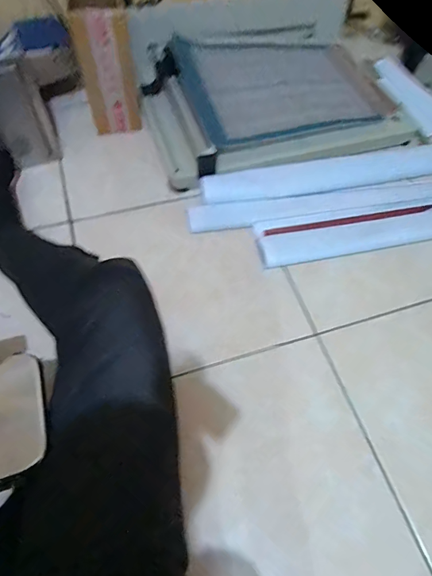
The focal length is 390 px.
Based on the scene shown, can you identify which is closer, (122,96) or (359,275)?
(359,275)

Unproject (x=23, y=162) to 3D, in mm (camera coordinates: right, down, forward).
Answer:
(-443, -288, 912)

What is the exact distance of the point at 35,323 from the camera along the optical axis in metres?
0.723

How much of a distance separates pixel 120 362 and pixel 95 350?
1.41 inches

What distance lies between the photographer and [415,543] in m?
0.569

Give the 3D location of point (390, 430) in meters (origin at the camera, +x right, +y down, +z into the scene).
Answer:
(0.291, 0.238, 0.642)

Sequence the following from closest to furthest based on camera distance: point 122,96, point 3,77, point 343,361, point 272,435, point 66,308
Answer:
point 66,308 → point 272,435 → point 343,361 → point 3,77 → point 122,96

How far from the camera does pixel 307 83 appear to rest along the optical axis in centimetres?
105.6

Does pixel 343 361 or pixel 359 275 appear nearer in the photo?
pixel 343 361

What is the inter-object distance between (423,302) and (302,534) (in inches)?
19.46

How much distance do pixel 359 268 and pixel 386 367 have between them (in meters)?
0.214

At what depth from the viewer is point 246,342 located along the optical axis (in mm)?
717

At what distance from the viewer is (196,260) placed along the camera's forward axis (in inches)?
32.54

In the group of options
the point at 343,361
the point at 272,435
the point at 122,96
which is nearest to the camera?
the point at 272,435

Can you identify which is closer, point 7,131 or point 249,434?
point 249,434

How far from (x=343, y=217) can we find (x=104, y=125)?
63.0 cm

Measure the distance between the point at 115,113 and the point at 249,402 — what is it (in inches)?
29.81

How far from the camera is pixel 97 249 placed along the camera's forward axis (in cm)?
85.6

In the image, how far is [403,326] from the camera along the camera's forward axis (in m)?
0.748

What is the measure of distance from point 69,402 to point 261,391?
32.6cm

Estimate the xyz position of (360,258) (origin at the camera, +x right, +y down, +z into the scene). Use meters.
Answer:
(0.304, -0.061, 0.814)

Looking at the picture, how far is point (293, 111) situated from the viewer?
3.247 feet

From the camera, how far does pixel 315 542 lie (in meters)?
0.568
